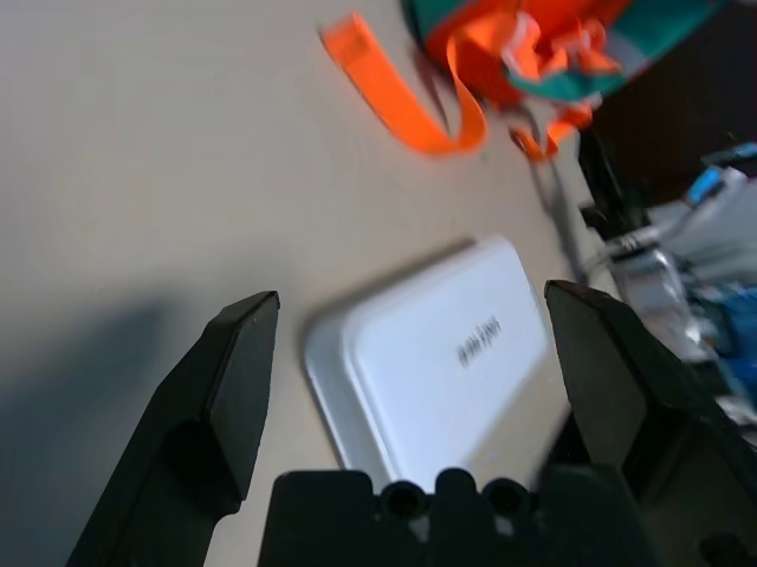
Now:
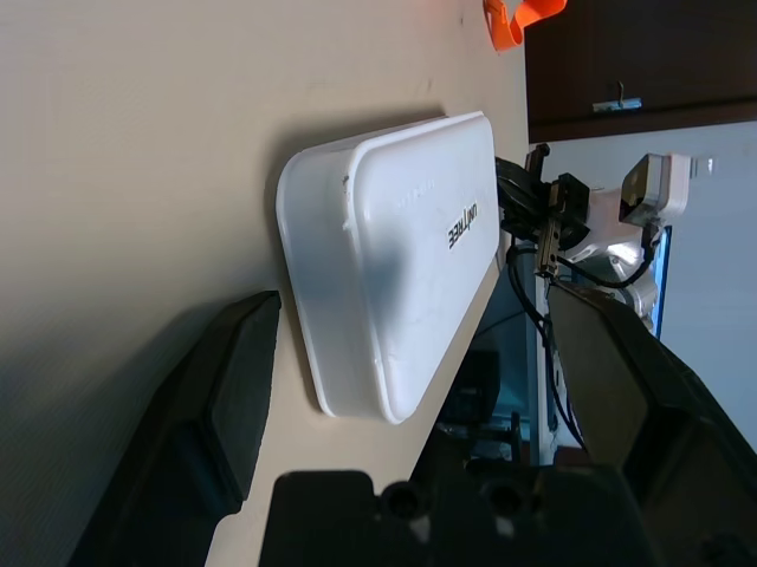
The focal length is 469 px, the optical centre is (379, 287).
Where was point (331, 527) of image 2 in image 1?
on the gripper
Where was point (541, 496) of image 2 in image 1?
on the gripper
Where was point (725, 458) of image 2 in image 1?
on the gripper
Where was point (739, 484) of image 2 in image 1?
on the gripper
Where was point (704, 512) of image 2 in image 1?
on the gripper
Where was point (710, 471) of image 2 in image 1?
on the gripper
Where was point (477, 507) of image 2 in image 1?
on the gripper
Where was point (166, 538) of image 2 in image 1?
on the gripper
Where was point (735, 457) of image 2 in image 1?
on the gripper
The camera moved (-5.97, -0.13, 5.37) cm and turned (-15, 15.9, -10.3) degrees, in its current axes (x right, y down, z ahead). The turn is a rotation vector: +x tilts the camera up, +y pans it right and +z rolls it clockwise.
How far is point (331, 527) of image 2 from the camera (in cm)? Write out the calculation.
In image 1: it moves with the camera, so can't triangulate
Estimated depth ≈ 6.1 cm
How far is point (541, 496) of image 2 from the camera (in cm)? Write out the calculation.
In image 1: it moves with the camera, so can't triangulate
Estimated depth ≈ 6.3 cm
